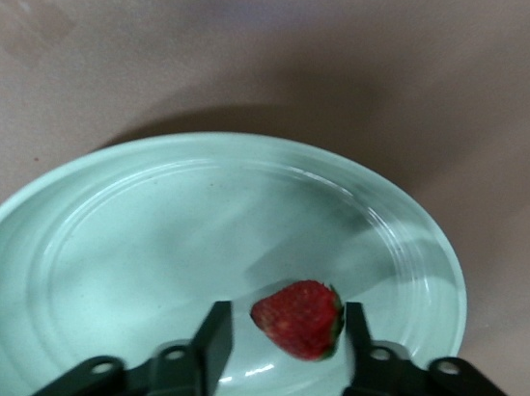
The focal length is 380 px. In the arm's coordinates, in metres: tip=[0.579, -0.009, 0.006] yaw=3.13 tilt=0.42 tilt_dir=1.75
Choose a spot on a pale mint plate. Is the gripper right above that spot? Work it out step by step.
Pale mint plate: at (122, 244)
Where the gripper would land: (287, 321)
Gap right in the image ~ -0.063 m
Gap up in the image ~ 0.040 m
Image right, in the arm's axes = (cos(yaw), sin(yaw)) = (cos(3.13), sin(3.13)) = (-1.000, 0.012)
Image up, in the arm's axes = (-sin(yaw), cos(yaw)) = (-0.012, -1.000)
Move = gap right * image right + gap up * image up = -0.063 * (-1.000, 0.012) + 0.040 * (-0.012, -1.000) = (0.063, -0.041) m
Target = tip + move = (0.579, -0.009) + (0.063, -0.041) = (0.642, -0.050) m
Distance to move = sqrt(0.063**2 + (-0.041)**2) = 0.075 m
Lined up (within 0.02 m)? 0.075 >= 0.02, so no
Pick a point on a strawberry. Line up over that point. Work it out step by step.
Strawberry: at (300, 318)
Where the gripper would land: (287, 321)
Gap right in the image ~ 0.006 m
Gap up in the image ~ 0.016 m
Image right, in the arm's axes = (cos(yaw), sin(yaw)) = (cos(3.13), sin(3.13)) = (-1.000, 0.012)
Image up, in the arm's axes = (-sin(yaw), cos(yaw)) = (-0.012, -1.000)
Move = gap right * image right + gap up * image up = 0.006 * (-1.000, 0.012) + 0.016 * (-0.012, -1.000) = (-0.006, -0.016) m
Target = tip + move = (0.579, -0.009) + (-0.006, -0.016) = (0.573, -0.025) m
Distance to move = sqrt((-0.006)**2 + (-0.016)**2) = 0.017 m
Already lined up (within 0.02 m)? 0.017 < 0.02, so yes
